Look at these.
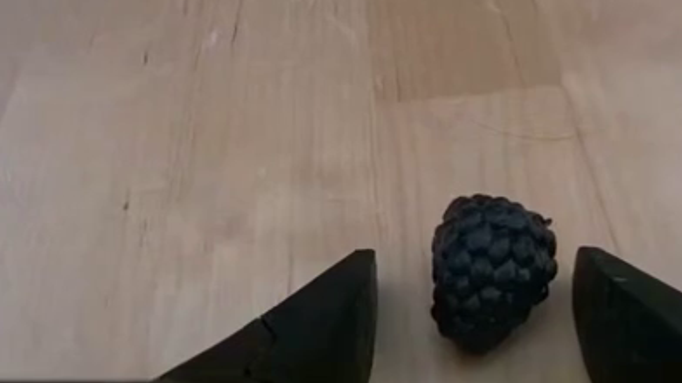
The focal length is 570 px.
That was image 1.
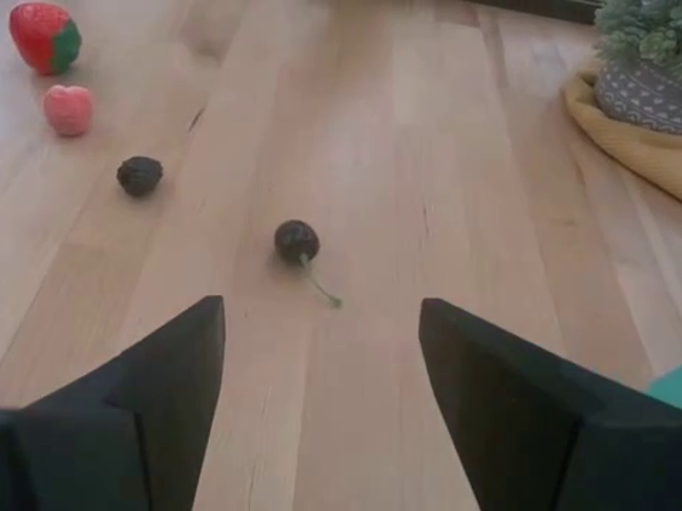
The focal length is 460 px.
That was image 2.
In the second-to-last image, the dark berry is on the right.
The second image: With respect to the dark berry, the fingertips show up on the right side of the frame.
